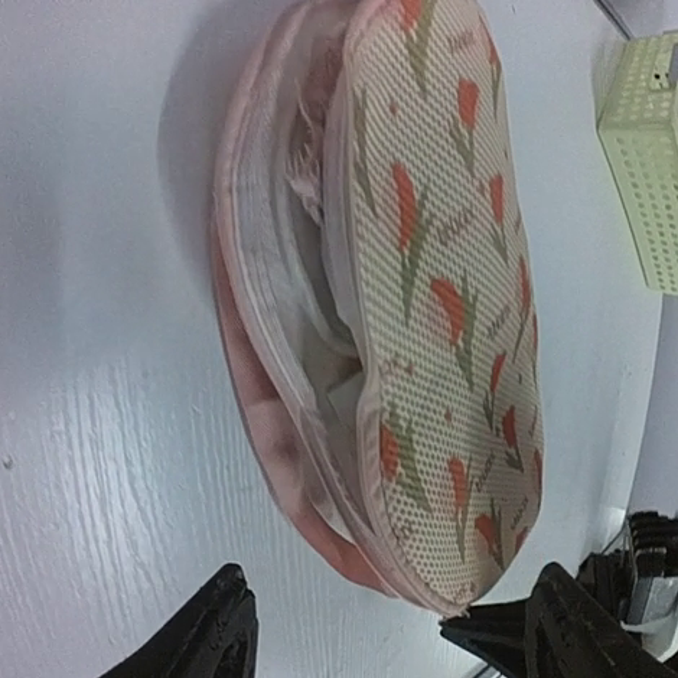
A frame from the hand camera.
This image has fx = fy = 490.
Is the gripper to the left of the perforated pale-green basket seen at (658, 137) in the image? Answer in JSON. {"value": true}
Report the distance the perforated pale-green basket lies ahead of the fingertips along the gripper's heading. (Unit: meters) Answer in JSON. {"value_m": 0.359}
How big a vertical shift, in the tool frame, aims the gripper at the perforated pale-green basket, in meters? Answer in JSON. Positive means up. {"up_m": 0.089}
